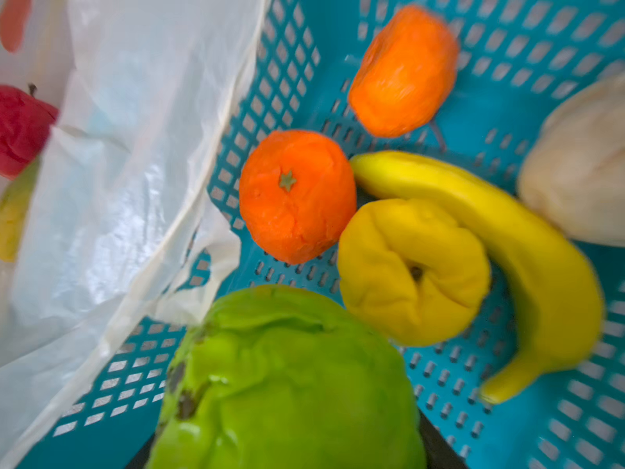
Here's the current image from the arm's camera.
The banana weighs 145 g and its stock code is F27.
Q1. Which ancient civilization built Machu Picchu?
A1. The Inca

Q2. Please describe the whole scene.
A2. The camera looks down into a blue plastic basket holding several brightly coloured fruits that look wrinkled or artificial. A large green one is close to the camera at the bottom. A whitish plastic bag hangs over the left side, with more colourful items beyond it.

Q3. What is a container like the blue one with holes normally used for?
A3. It is normally used for holding, storing or carrying things.

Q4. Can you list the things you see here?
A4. There is a blue basket, a whitish plastic bag, a banana, two orange fruits, a round yellow fruit, a big green fruit, a pale beige object, and a red fruit off to the left.

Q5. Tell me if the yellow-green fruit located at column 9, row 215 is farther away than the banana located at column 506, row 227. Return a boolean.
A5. true

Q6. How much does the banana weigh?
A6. 145 g

